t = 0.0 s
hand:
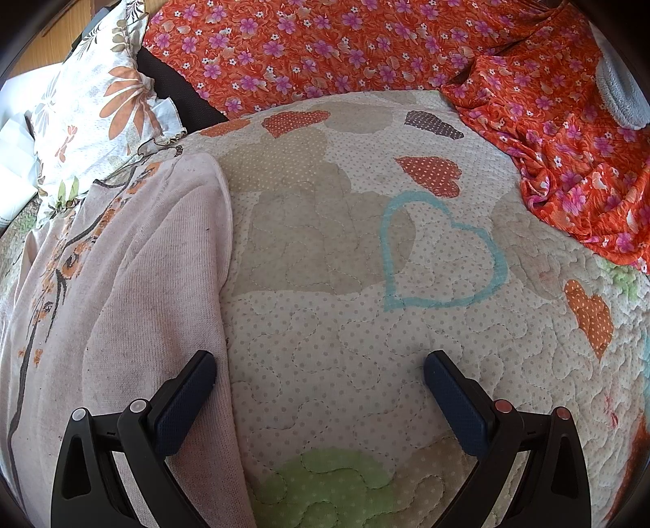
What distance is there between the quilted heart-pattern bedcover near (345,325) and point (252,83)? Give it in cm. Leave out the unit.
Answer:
42.9
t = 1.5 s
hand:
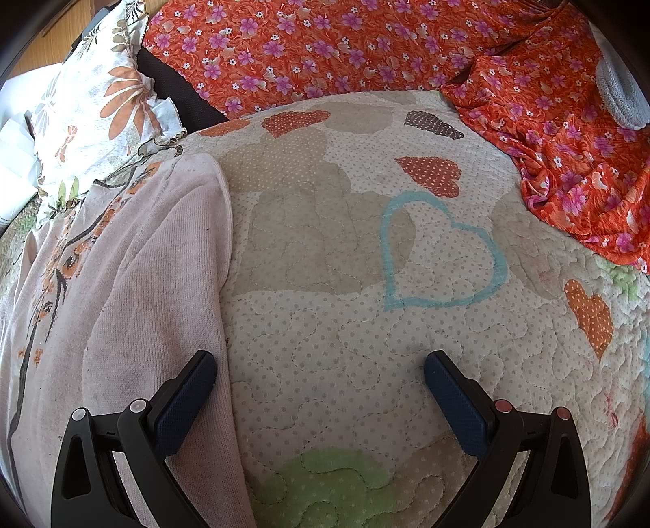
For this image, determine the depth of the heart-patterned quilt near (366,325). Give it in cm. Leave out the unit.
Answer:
11.7
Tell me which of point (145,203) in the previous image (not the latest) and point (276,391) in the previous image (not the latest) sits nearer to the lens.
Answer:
point (276,391) in the previous image (not the latest)
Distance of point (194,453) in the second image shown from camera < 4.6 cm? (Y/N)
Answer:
N.
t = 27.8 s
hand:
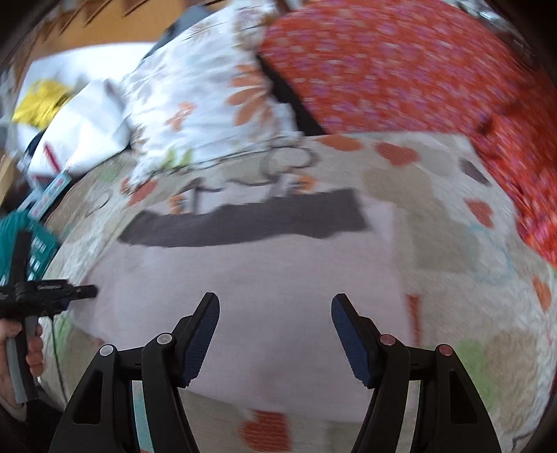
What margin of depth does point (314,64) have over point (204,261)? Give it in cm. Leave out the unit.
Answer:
11.1
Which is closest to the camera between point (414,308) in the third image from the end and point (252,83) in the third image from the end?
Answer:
point (414,308) in the third image from the end
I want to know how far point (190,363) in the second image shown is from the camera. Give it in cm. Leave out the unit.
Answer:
8.7
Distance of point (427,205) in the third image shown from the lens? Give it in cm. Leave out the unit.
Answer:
23.5
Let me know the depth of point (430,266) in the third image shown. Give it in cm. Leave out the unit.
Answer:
18.5
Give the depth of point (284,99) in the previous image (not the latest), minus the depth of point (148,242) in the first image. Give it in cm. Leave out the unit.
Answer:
22.1
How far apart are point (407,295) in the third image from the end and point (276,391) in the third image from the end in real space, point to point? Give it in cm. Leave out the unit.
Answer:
8.0
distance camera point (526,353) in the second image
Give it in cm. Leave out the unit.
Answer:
9.3
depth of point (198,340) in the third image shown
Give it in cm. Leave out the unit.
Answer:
8.3
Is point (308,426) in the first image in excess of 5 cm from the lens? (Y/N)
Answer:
Y.
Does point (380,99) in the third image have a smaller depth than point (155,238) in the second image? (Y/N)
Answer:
N.
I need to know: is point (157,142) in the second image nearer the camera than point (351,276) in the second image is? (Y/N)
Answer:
N.
